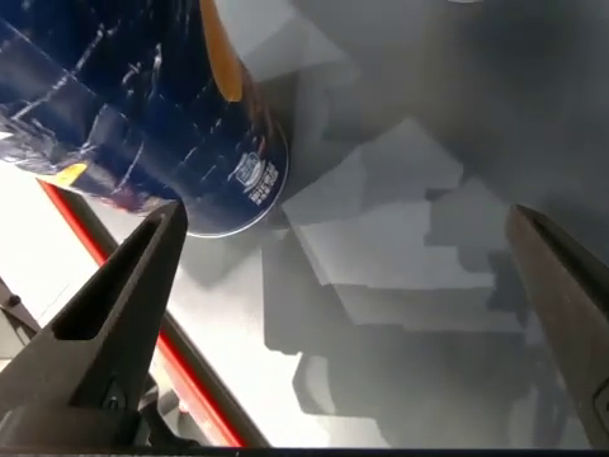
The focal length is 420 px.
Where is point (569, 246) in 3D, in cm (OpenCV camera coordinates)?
(6.3, 0.4, 9.5)

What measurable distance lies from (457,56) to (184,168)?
0.147m

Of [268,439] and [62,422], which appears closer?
[62,422]

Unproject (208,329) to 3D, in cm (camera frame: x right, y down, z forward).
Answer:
(-4.3, 4.5, 18.6)

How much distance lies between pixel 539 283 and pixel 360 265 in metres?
0.087

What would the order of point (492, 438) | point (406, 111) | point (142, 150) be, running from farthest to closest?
point (406, 111)
point (492, 438)
point (142, 150)

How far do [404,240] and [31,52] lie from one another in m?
0.148

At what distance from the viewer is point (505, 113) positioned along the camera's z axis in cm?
18.5

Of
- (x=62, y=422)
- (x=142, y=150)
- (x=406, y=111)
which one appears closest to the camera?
(x=62, y=422)

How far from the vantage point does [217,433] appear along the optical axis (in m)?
0.176

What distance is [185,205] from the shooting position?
0.455 feet

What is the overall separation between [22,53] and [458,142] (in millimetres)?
167

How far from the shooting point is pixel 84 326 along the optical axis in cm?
8.1

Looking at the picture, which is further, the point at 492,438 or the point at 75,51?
the point at 492,438

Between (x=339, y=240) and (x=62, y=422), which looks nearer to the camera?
(x=62, y=422)

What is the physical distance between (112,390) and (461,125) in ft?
0.566

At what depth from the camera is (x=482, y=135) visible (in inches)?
7.29

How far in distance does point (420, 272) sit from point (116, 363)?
130 millimetres

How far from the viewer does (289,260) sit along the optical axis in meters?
0.187

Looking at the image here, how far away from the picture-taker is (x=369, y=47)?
0.665ft

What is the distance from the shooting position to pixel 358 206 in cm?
18.7

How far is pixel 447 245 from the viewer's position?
0.583ft

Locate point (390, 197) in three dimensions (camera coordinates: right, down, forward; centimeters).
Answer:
(3.9, -1.4, 18.6)
